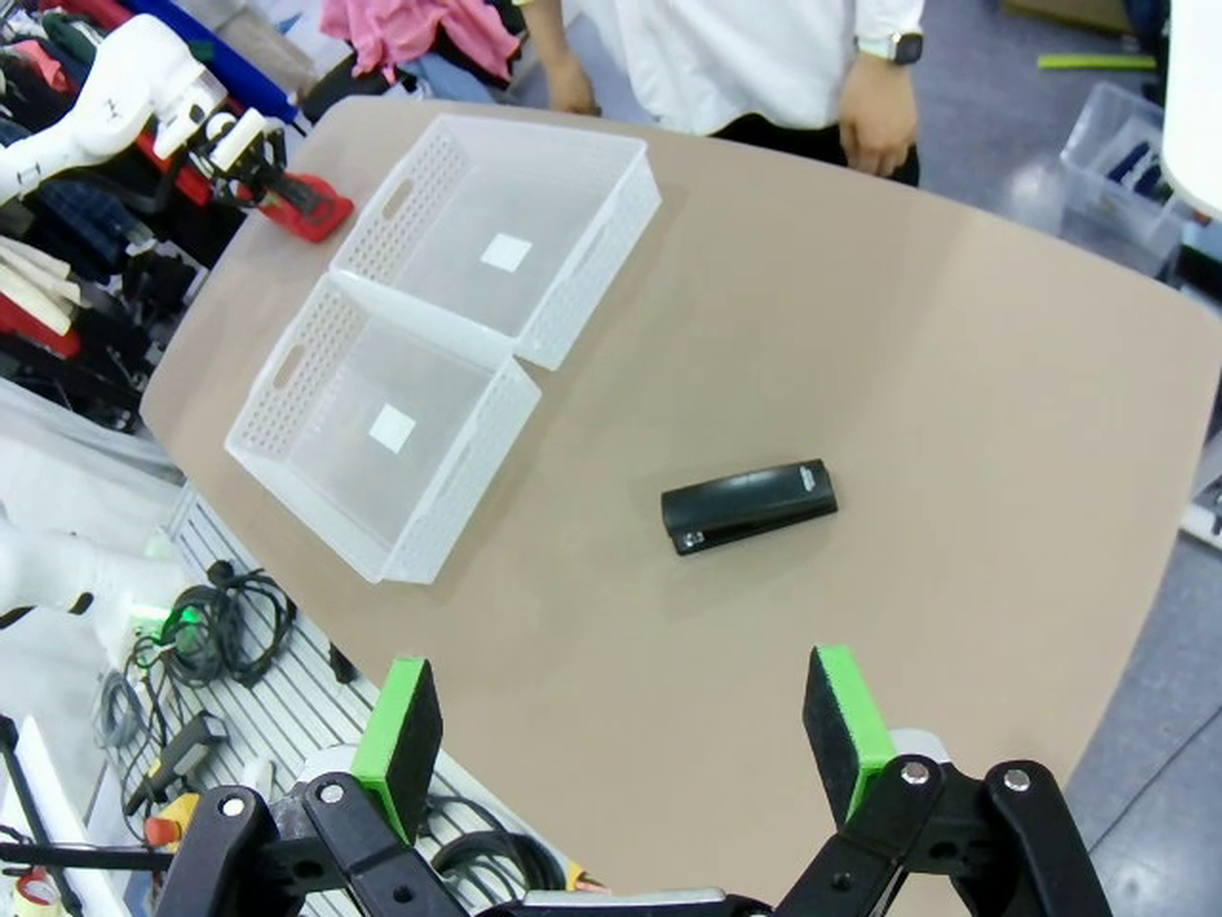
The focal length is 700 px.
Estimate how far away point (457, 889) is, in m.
0.596
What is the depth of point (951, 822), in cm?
8.6
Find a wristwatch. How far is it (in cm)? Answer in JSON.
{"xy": [902, 48], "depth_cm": 52.9}
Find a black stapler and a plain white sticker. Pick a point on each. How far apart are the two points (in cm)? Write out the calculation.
Black stapler: pixel (722, 511), depth ≈ 45.4 cm
Plain white sticker: pixel (506, 249), depth ≈ 66.8 cm
Gap across the image ≈ 30.7 cm
Depth gap = 66.8 - 45.4 = 21.4 cm
Total distance = sqrt(gap across the image^2 + depth gap^2) = sqrt(30.7^2 + 21.4^2) = 37.4 cm
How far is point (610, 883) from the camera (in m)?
0.437
